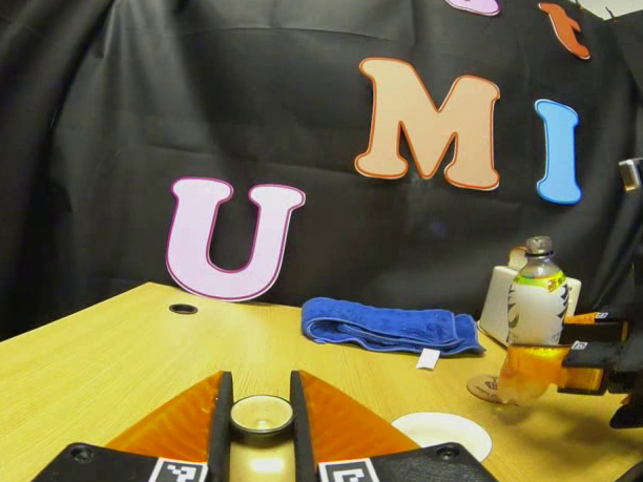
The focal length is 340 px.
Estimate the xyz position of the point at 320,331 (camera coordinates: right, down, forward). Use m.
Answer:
(0.003, 0.179, 0.570)

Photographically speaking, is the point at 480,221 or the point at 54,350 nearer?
the point at 54,350

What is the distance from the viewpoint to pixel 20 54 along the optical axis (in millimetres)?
406

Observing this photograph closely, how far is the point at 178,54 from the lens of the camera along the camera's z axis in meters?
0.73

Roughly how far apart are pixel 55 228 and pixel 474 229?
1.02 metres

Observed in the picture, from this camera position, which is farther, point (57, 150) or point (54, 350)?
point (57, 150)

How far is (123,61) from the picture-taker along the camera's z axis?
2.244 ft

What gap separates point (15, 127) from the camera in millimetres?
466

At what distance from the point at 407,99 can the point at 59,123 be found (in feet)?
2.79

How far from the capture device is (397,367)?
481 mm

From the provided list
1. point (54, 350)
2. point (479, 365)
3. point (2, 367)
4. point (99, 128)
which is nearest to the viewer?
point (2, 367)

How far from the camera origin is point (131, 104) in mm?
712

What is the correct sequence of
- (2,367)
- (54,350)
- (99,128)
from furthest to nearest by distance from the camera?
(99,128) → (54,350) → (2,367)

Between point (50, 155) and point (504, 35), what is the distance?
1295mm

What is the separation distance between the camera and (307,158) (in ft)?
2.48

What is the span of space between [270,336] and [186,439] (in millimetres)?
483

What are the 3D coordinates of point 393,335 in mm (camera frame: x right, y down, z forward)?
(130, 187, 562)

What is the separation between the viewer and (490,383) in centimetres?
41.3

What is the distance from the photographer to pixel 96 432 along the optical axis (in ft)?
0.62

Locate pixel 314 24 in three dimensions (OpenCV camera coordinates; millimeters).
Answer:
(9, -623, 696)

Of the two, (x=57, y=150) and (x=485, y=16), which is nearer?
(x=57, y=150)

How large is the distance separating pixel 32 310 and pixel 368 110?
0.98m

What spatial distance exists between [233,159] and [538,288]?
713 millimetres
